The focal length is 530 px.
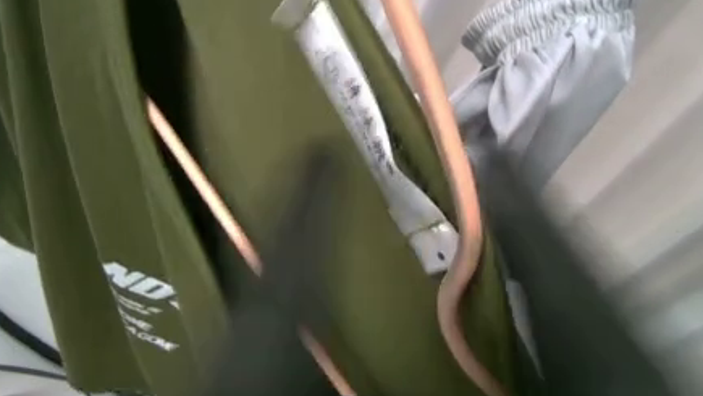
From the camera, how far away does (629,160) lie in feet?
3.65

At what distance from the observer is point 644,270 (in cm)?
116.9

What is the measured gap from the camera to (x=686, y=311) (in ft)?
3.67

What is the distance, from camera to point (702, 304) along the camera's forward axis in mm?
1079

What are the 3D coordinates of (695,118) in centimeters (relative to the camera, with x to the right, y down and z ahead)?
(66.2, -15.2, 97.3)

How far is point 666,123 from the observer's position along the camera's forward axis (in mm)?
1023

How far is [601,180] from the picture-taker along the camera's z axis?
1.19 meters

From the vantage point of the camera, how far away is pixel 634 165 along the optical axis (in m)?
1.11

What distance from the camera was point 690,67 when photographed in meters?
0.95

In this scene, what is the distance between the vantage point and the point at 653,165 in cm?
107.7
